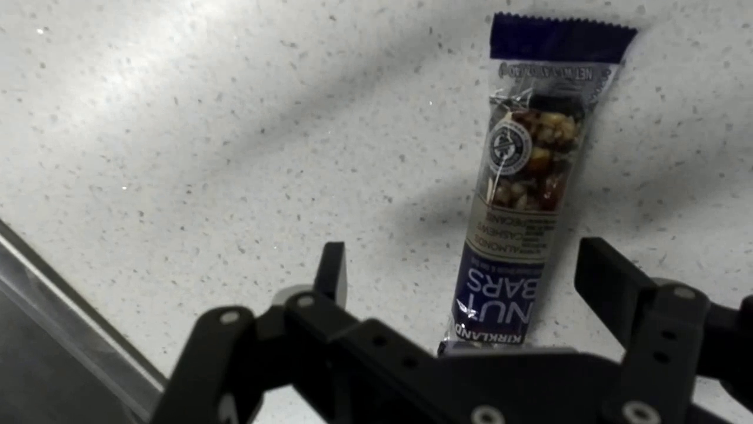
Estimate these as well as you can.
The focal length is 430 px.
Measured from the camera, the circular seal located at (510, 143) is 15.4 centimetres away.
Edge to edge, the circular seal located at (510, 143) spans 1.5 centimetres.
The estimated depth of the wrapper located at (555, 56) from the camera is 14.7 centimetres.
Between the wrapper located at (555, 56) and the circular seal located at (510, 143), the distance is 3.2 centimetres.
